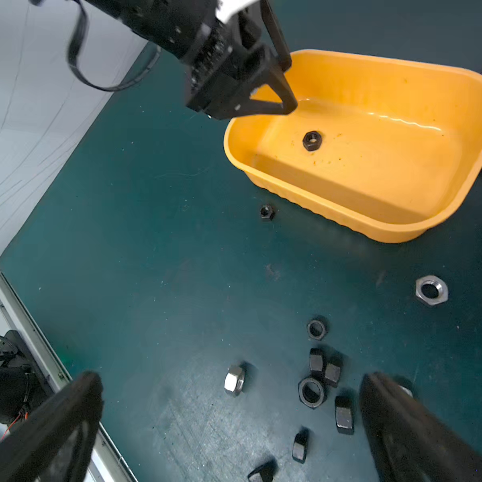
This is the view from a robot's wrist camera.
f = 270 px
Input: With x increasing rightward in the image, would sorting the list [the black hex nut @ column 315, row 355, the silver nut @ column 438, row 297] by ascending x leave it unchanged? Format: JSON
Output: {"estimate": "yes"}
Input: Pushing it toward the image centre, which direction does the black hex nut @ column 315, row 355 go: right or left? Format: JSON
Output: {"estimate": "left"}
